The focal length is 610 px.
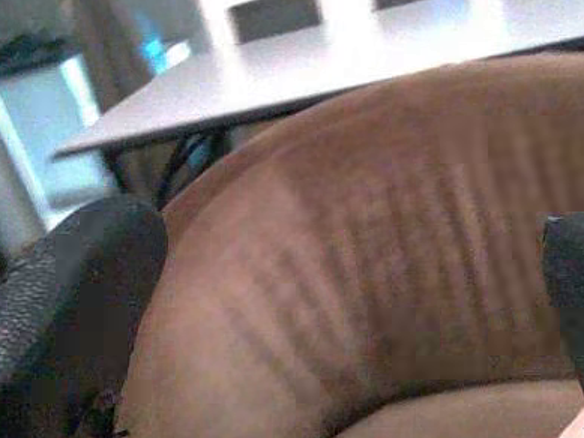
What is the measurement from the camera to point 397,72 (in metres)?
0.87

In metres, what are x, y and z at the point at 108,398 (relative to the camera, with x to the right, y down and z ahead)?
(-0.024, 0.023, 0.081)

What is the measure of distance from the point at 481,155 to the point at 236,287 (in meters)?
0.32

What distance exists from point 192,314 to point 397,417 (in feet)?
0.95

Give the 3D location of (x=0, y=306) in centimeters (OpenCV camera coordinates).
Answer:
(-3.2, 1.0, 6.8)

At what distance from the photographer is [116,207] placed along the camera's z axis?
0.09 meters

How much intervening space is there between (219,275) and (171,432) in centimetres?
16.8

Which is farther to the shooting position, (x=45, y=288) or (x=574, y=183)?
(x=574, y=183)

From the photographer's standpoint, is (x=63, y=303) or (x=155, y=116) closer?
(x=63, y=303)

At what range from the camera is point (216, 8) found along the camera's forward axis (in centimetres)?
147.0

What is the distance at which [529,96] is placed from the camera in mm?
700

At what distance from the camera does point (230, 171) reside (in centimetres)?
75.9

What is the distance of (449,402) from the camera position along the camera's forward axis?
74.6 cm

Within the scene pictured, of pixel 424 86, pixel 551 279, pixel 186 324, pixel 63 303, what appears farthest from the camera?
pixel 424 86

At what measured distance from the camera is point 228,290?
681 millimetres

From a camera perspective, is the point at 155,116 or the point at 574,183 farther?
the point at 155,116

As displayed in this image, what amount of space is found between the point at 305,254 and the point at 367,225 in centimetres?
8.1

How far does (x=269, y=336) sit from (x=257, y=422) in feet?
0.30

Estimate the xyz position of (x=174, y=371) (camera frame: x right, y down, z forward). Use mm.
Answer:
(-117, 153, 626)

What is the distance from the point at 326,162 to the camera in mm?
746

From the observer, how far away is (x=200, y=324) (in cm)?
65.3

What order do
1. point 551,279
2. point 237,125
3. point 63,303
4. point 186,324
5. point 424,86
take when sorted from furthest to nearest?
point 237,125 → point 424,86 → point 186,324 → point 551,279 → point 63,303

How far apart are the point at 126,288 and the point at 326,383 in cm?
68.0
